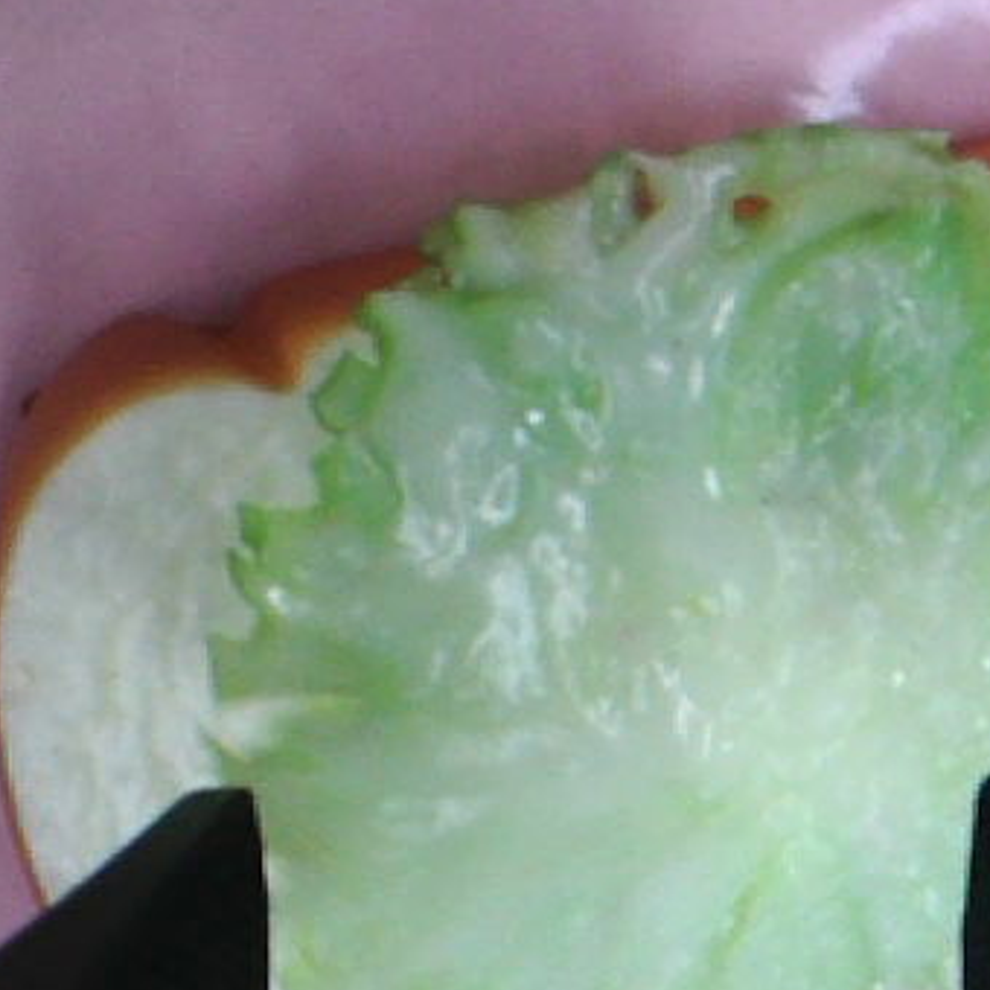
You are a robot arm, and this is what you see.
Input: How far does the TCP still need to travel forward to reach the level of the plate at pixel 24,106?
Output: Projected onto the approach axis, the distance from the fingertips to the plate at pixel 24,106 comes to 3.4 cm.
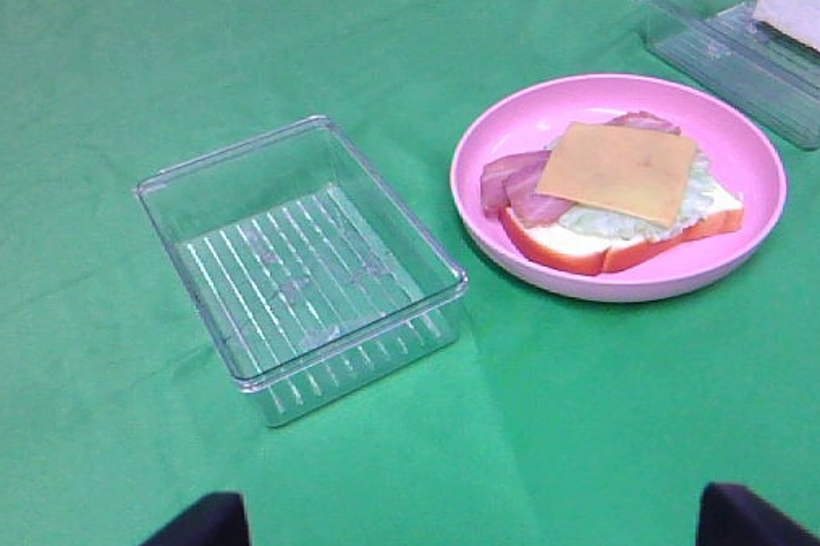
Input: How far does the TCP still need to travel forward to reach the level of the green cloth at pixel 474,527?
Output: Projected onto the approach axis, the distance from the fingertips to the green cloth at pixel 474,527 comes to 22.7 cm.
